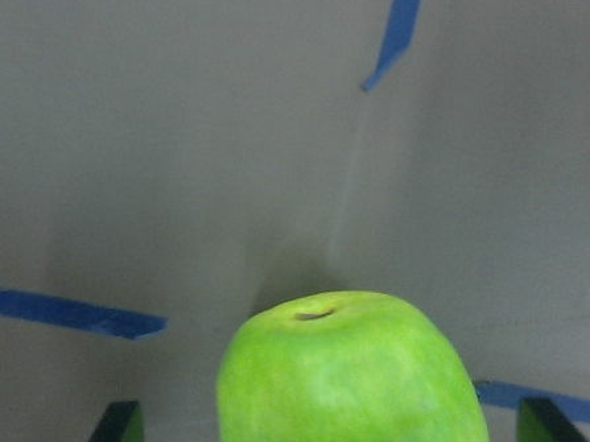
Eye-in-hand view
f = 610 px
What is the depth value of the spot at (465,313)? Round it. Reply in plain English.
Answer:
From the viewpoint of this photo, the spot at (465,313) is 0.24 metres away.
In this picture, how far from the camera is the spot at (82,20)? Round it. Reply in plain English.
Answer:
The spot at (82,20) appears at a camera distance of 0.19 metres.
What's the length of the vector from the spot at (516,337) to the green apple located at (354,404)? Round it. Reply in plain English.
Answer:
A straight line from the spot at (516,337) to the green apple located at (354,404) would be 0.11 metres long.
